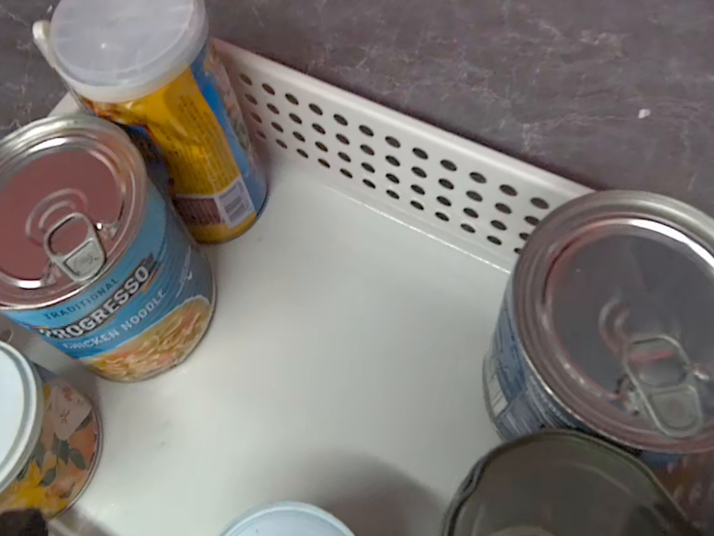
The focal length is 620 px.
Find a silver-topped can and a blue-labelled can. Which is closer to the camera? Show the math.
Silver-topped can: at (638, 349), depth ≈ 20.7 cm
Blue-labelled can: at (69, 245), depth ≈ 25.2 cm
Compare the depths: 20.7 < 25.2
Closer: silver-topped can
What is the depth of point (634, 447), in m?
0.193
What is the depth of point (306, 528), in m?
0.236
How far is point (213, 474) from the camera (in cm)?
30.6
